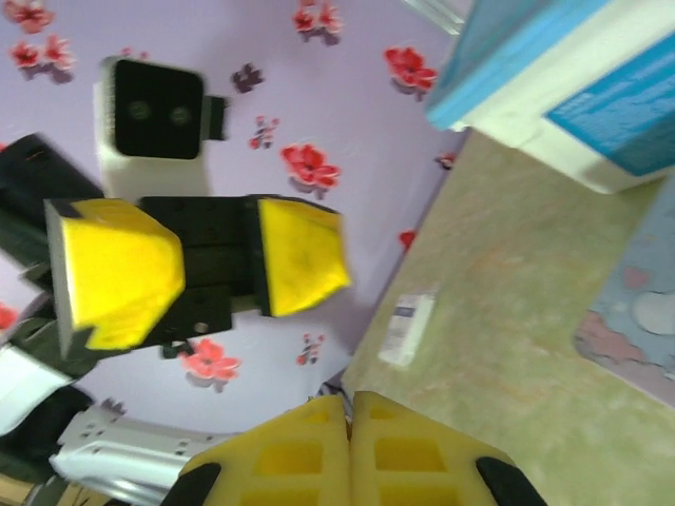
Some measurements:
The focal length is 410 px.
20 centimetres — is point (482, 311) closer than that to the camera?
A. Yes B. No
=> B.
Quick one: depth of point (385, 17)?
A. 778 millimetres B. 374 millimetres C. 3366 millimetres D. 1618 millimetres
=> A.
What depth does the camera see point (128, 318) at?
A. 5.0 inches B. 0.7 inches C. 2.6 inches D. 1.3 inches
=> A.
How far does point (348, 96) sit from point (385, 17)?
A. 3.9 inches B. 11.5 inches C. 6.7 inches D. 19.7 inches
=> C.
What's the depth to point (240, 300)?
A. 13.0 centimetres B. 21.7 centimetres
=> B.
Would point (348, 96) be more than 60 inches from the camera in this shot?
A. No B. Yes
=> A.
